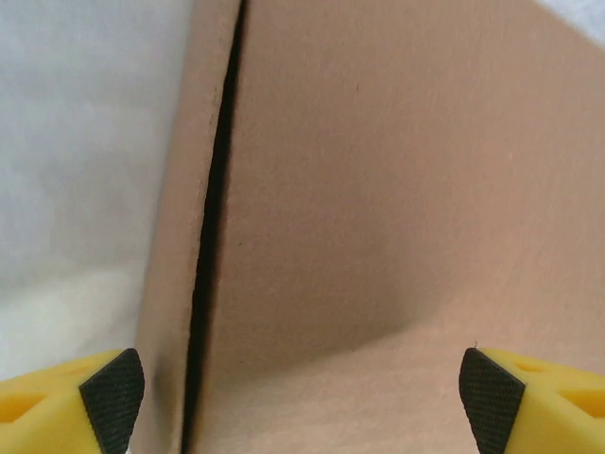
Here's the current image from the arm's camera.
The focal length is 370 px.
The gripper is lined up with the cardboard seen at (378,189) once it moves 3cm right and 3cm up.
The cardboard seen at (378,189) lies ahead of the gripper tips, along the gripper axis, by 6cm.
